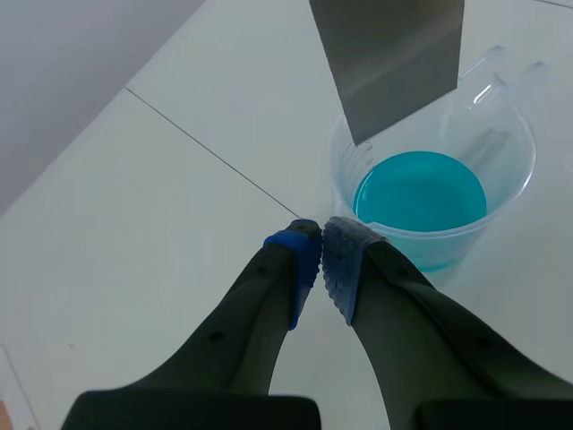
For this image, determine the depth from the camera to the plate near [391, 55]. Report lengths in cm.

Around 15.5 centimetres.

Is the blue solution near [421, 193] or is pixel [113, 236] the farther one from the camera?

Pixel [113, 236] is more distant.

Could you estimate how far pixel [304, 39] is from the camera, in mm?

It's 339 millimetres away.

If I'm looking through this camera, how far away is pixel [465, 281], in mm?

Somewhere near 217 millimetres.

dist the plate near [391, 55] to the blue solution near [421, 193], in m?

roughly 0.103 metres

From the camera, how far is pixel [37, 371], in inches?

Depth: 11.4 inches.

